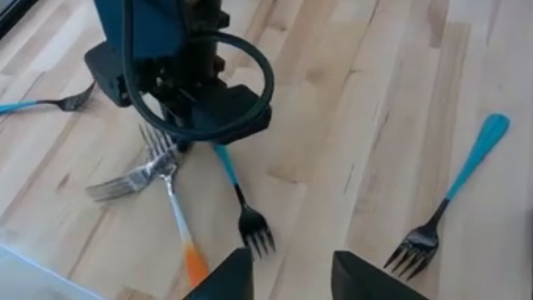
Q: From the camera's view, which way should the gripper move to get away from the orange handle at (193, 259): right or left?
A: right
Q: If a spotlight sweeping sideways lit the teal handle at (496, 123) first and then the orange handle at (193, 259), which way was it moving, left or right?
A: left
Q: Would packing the teal handle at (496, 123) away shrink the tally of items left of the gripper in the camera's view?
A: no
